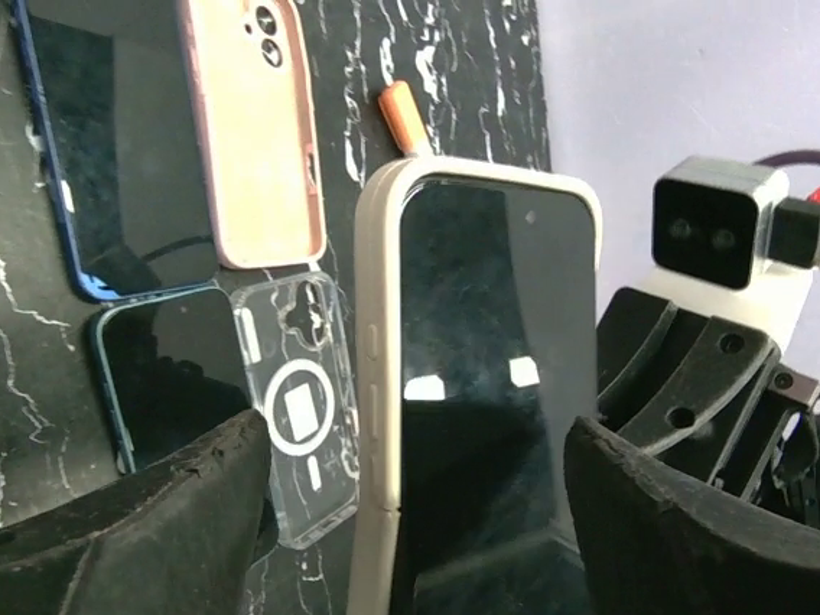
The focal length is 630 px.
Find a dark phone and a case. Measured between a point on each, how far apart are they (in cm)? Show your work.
Dark phone: pixel (101, 57), depth ≈ 26.5 cm
Case: pixel (289, 316), depth ≈ 35.9 cm
Difference in the image plane ≈ 12.2 cm
Depth difference = 35.9 - 26.5 = 9.4 cm
Distance = √(difference in the image plane² + depth difference²) = √(12.2² + 9.4²) = 15.4 cm
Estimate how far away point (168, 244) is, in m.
0.289
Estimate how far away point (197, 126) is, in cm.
30.2
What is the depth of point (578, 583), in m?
0.162
